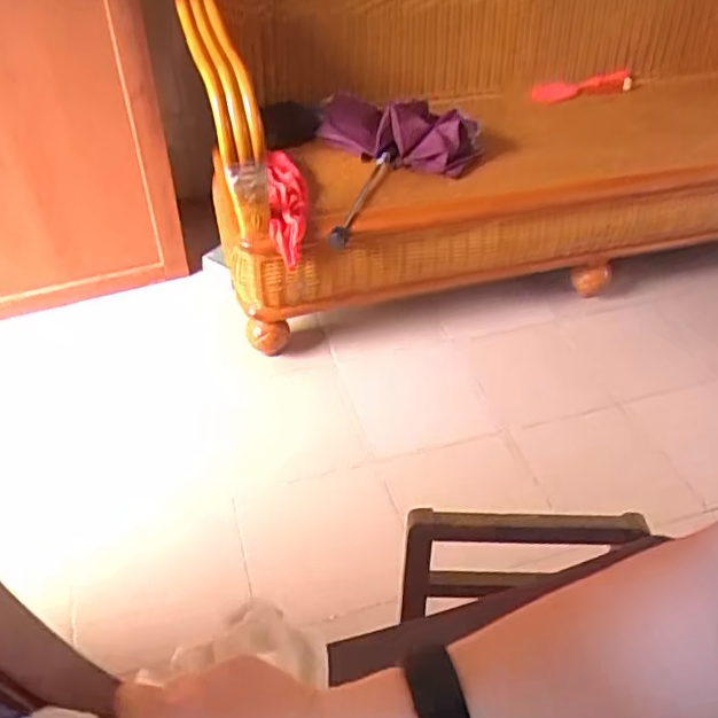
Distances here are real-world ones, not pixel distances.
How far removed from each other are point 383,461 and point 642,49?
1.219 m

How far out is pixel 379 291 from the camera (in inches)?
60.02

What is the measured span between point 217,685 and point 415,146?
1.313m

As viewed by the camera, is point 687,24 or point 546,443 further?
point 687,24

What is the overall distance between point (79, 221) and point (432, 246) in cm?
76.3

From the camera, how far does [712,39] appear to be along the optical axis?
1.727 m

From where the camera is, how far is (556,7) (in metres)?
1.476

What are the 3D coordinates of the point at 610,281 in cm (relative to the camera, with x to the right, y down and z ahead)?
(61.7, -19.0, 165.7)

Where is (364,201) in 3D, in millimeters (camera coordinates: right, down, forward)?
(10, -319, 1369)

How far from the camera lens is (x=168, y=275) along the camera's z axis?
1.651 meters

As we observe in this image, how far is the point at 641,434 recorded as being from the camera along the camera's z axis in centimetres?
160.2

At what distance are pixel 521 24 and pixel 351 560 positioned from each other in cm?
119.5

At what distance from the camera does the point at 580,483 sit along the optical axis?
1.591 metres

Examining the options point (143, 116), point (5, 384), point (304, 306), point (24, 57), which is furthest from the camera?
point (5, 384)

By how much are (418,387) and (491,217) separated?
464 mm

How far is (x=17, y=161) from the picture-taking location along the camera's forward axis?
126.5 centimetres

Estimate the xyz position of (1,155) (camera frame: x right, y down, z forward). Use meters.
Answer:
(-0.655, -0.373, 1.239)

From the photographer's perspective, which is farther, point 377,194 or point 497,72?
point 497,72

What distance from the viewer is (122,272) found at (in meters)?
1.592

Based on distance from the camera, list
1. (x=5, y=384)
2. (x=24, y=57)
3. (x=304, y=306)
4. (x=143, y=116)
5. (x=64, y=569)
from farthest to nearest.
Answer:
(x=64, y=569) → (x=5, y=384) → (x=304, y=306) → (x=143, y=116) → (x=24, y=57)

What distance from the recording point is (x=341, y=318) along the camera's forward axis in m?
1.580

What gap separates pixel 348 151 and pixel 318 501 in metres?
0.740

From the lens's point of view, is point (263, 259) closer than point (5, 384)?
Yes
